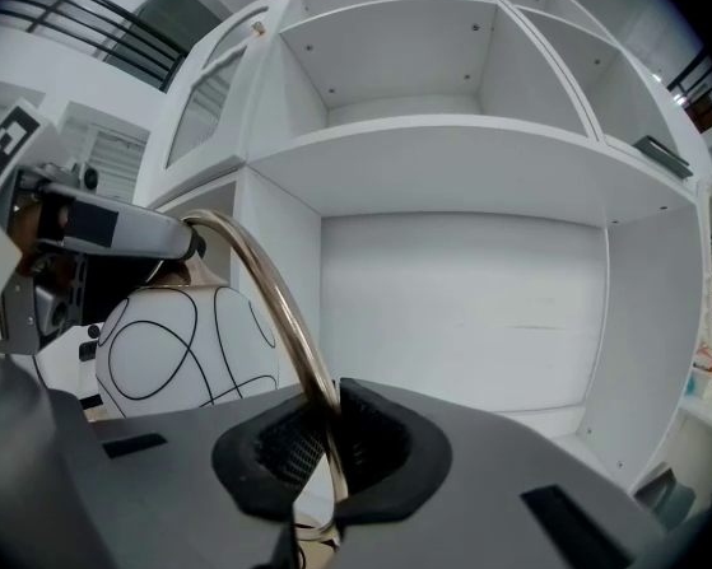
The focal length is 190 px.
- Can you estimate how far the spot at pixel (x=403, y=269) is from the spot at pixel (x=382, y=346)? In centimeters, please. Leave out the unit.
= 16.9
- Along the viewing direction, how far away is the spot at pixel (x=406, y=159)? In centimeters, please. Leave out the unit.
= 19.5
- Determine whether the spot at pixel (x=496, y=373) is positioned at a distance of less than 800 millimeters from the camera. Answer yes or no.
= Yes
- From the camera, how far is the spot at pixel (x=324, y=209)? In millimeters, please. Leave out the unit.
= 365
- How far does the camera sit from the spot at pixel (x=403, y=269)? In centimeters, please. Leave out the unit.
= 38.4
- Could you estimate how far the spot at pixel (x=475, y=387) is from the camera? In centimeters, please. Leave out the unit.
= 35.2
